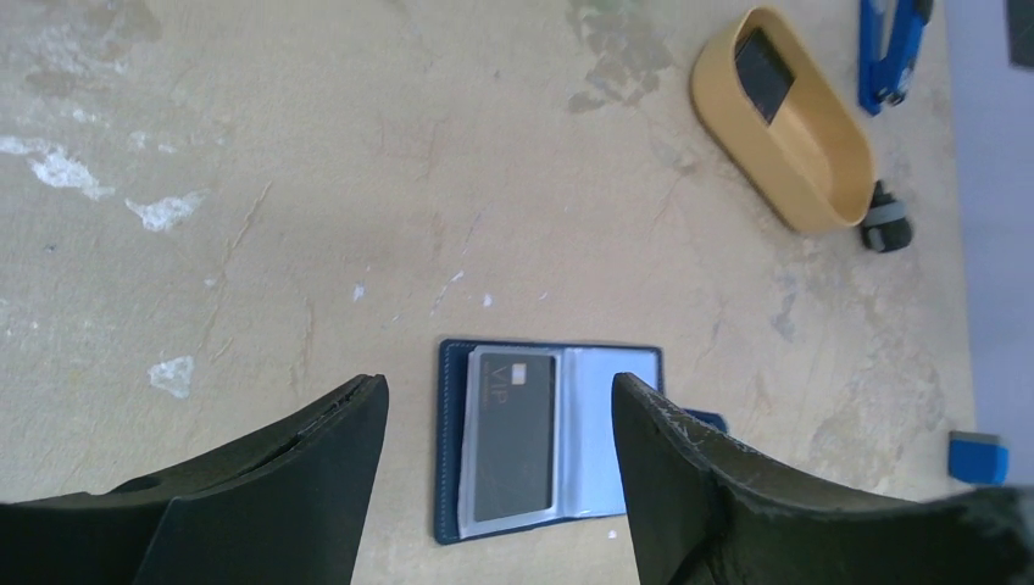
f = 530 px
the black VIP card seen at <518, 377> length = 85 millimeters
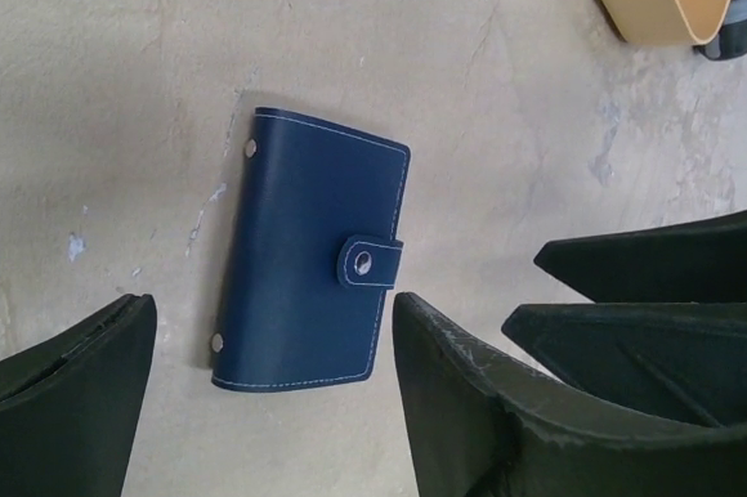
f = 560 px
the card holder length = 105 millimeters
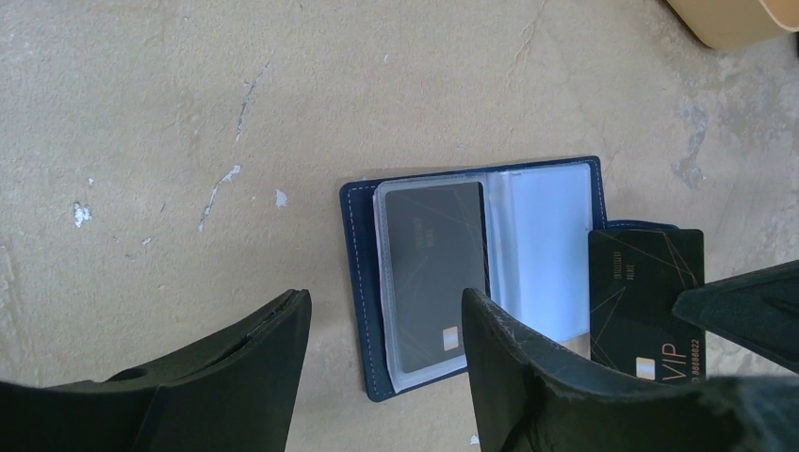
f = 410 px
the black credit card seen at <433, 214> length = 85 millimeters
